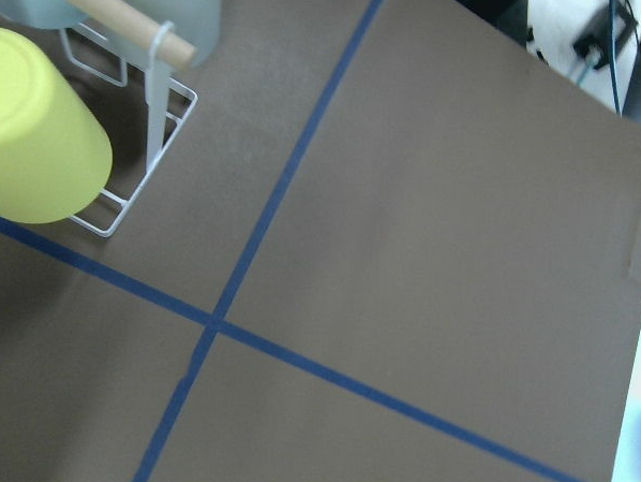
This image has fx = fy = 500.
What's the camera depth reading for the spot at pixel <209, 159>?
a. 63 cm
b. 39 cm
b
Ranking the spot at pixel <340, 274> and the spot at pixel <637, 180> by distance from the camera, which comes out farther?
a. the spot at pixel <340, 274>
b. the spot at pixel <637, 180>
b
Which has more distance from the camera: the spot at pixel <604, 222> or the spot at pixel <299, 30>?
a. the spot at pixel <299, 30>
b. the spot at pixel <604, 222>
b
